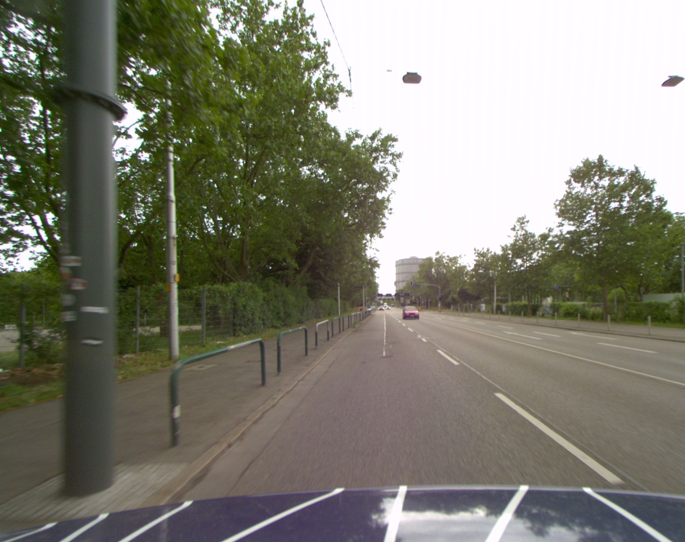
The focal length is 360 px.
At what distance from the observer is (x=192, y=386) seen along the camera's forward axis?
7.61 meters

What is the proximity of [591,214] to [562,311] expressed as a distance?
416 inches

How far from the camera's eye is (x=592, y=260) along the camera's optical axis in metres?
23.4

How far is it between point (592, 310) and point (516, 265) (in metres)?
10.3

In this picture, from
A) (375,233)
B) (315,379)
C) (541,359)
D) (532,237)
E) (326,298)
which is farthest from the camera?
(326,298)

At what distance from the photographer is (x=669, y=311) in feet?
61.8

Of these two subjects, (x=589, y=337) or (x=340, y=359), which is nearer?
(x=340, y=359)

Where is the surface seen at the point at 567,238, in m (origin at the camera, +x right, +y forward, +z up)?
(16.70, 24.48, 2.50)

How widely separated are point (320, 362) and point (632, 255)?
22150 millimetres

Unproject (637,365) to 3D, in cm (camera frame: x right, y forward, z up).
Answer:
(775, 805, -243)

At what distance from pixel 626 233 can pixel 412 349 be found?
1986 centimetres

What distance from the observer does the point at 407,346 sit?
45.5 feet

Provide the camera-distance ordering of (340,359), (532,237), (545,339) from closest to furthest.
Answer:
(340,359)
(545,339)
(532,237)

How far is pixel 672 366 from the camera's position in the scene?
777 centimetres

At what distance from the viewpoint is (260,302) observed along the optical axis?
19515mm

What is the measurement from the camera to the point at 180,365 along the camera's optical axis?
10.1 m

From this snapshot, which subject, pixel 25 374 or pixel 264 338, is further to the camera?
pixel 264 338

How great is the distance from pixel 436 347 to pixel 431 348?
0.31 metres

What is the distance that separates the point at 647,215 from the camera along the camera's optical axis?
78.1 feet

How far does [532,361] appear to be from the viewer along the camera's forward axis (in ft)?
29.6

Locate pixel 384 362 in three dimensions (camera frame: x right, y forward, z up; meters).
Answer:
(1.26, 10.21, -2.66)

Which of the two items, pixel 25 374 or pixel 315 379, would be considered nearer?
pixel 315 379

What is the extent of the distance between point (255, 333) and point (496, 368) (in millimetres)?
12524
